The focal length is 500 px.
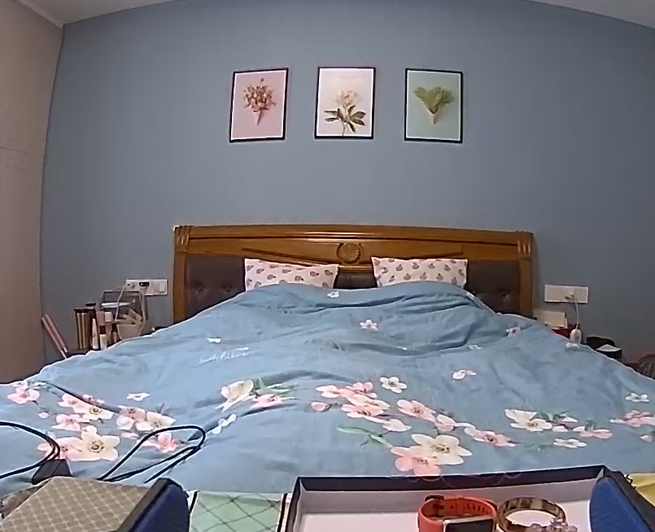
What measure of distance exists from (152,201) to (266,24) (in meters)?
1.146

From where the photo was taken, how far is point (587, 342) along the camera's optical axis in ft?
7.724

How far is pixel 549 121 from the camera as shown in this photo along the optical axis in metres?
2.437

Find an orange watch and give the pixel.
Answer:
[459,518]

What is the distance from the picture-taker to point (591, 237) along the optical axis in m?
2.425

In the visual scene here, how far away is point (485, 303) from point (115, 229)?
201.1cm

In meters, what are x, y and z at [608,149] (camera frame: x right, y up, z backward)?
(1.510, 0.696, -2.407)

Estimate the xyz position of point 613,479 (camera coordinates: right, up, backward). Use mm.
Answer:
(63, -46, -90)

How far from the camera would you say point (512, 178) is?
245.9cm

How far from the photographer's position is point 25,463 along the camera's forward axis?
0.643m

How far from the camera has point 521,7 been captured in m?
2.443

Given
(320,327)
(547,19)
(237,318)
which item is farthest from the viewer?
(547,19)

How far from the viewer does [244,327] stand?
1799 mm

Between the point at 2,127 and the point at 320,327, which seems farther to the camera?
the point at 2,127

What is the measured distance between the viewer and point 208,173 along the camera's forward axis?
259.4 centimetres

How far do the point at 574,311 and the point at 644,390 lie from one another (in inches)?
57.55

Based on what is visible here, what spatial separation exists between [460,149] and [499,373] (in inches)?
59.97

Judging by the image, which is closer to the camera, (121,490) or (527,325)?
(121,490)

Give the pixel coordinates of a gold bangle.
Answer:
(532, 512)
